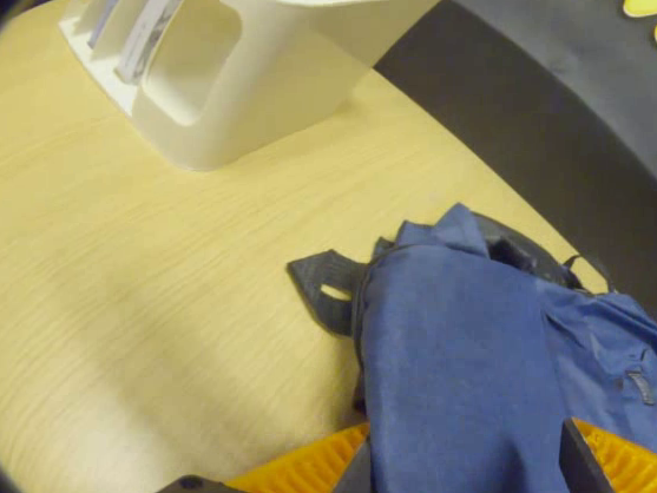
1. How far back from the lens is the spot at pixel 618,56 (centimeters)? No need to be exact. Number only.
38
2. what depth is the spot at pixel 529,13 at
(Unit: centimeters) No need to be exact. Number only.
43
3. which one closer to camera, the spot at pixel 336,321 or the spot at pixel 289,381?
spot at pixel 289,381
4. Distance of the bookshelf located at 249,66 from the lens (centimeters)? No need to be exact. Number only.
20
